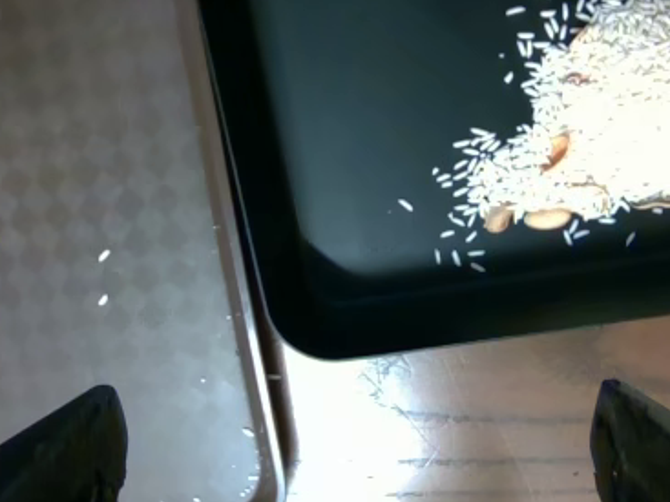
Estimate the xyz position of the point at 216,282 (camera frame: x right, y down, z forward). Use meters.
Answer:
(-0.054, 0.014, 0.273)

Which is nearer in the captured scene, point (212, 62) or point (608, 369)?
point (212, 62)

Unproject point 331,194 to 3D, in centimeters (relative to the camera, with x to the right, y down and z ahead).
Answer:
(-0.1, -2.5, 25.6)

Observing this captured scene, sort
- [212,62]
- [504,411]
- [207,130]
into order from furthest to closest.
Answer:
[504,411] > [207,130] > [212,62]

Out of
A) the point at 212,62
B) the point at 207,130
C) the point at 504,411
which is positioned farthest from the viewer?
the point at 504,411

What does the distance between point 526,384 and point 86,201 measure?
0.216 m

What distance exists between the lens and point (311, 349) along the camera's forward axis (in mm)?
238

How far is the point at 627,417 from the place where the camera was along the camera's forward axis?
84 mm

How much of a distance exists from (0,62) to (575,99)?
24.7 cm

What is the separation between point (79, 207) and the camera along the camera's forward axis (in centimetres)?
27.2

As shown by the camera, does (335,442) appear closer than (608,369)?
No

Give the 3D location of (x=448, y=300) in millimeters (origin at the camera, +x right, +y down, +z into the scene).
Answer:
(49, 21, 258)

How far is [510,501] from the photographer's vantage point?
0.935 feet

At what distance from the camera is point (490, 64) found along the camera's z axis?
23.4 centimetres

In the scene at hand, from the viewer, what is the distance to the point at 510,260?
253 mm

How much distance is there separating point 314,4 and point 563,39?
10.0 centimetres

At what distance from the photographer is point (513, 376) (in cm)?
27.0

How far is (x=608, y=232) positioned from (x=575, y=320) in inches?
1.88

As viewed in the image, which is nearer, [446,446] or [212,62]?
[212,62]

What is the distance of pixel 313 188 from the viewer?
0.842 ft

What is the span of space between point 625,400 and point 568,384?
19.7cm

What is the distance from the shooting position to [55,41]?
0.834ft

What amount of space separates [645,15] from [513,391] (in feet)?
0.549
